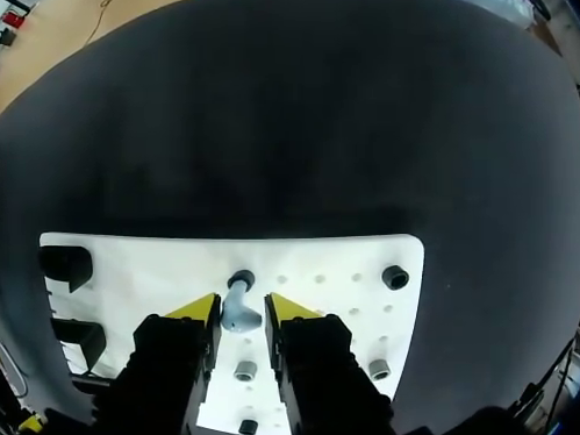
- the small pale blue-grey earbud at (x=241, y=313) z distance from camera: 4 in
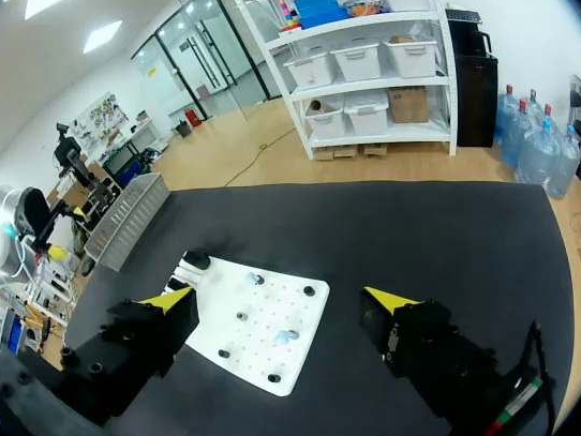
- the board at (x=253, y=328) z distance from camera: 11 in
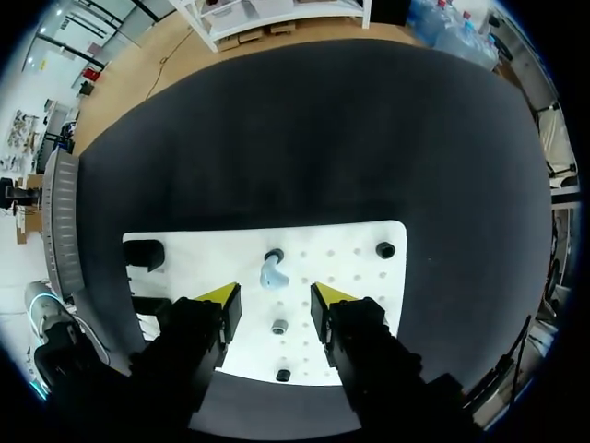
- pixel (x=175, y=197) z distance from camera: 7 in
